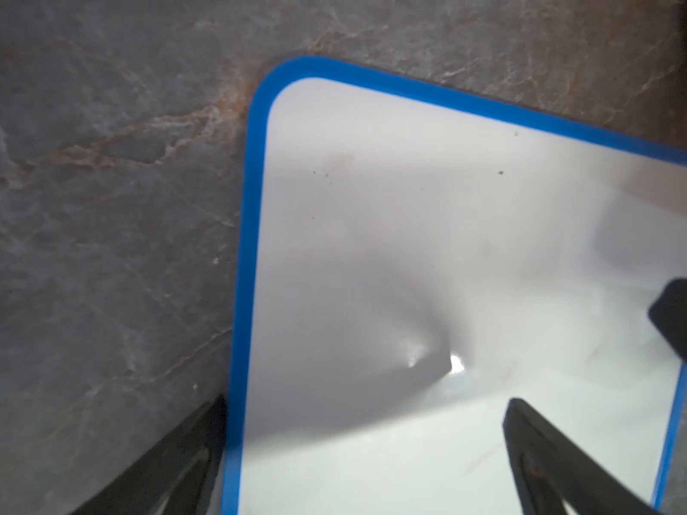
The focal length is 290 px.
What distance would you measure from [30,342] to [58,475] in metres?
0.040

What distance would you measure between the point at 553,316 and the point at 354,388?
0.290 ft

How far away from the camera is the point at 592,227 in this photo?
11.6cm

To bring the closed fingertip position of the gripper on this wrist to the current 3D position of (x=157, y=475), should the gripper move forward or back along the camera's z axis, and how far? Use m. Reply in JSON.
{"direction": "back", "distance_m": 0.029}

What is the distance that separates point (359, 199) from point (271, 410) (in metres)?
0.075

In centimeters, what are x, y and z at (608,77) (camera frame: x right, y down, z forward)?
(10.7, -6.8, 11.0)

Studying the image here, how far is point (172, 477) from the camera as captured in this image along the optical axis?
0.233 ft

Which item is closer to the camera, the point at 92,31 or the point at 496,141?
the point at 92,31

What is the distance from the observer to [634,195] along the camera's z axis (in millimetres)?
119

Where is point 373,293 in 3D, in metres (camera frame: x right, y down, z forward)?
(0.011, 0.012, 0.103)

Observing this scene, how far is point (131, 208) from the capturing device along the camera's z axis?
88 millimetres

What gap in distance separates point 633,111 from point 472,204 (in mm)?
83

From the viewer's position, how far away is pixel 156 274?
9.2cm

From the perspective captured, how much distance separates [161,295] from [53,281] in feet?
0.091

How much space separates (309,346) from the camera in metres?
0.102

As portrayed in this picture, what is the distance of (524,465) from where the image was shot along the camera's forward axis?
0.084 meters

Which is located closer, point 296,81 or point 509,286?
point 296,81

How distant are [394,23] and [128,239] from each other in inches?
4.14

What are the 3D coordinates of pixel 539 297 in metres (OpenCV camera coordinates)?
(0.081, 0.016, 0.116)

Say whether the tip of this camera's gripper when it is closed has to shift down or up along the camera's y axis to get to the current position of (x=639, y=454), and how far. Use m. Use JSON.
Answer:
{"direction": "down", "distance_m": 0.045}

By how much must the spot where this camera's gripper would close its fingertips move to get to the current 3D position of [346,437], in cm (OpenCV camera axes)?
(-0.4, 1.4, 1.3)

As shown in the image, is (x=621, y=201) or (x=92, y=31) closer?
(x=92, y=31)

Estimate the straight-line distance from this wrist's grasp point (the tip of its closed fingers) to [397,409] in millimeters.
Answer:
23

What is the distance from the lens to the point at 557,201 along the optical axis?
11.2 cm

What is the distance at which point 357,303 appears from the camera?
0.338 feet
